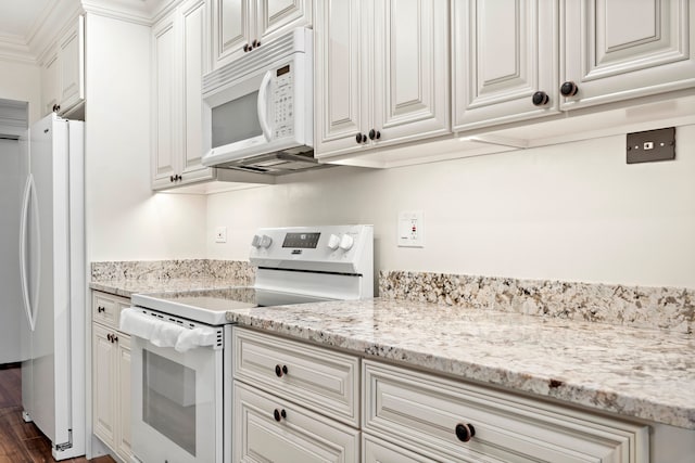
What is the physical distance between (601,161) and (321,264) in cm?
105

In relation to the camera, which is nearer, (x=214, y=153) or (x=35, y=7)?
(x=214, y=153)

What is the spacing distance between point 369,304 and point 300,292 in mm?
462

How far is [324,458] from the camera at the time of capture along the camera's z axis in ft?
4.33

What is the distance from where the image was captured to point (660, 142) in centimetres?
132

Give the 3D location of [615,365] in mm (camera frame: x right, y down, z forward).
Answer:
(453, 228, 931)

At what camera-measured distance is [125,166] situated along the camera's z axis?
9.67 feet

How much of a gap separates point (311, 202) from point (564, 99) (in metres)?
1.43

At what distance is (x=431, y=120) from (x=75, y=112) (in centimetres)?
245

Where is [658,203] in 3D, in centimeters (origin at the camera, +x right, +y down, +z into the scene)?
(75, -7, 133)

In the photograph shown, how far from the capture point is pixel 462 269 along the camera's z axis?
1.80 metres

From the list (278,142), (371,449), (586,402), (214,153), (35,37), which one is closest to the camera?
(586,402)

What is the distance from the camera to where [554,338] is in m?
1.18

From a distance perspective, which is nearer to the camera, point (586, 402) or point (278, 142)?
point (586, 402)

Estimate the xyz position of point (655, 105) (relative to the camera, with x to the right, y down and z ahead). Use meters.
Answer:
(0.62, -0.25, 1.10)

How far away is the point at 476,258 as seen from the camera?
1.76m

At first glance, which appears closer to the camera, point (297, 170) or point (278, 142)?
point (278, 142)

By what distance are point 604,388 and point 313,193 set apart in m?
1.78

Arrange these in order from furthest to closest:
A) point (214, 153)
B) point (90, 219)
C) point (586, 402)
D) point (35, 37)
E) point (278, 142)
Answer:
1. point (35, 37)
2. point (90, 219)
3. point (214, 153)
4. point (278, 142)
5. point (586, 402)

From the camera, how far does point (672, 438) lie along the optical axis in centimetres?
76

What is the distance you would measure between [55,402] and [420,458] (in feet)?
7.75

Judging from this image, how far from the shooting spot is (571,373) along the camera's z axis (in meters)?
0.88

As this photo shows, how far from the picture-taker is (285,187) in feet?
8.61
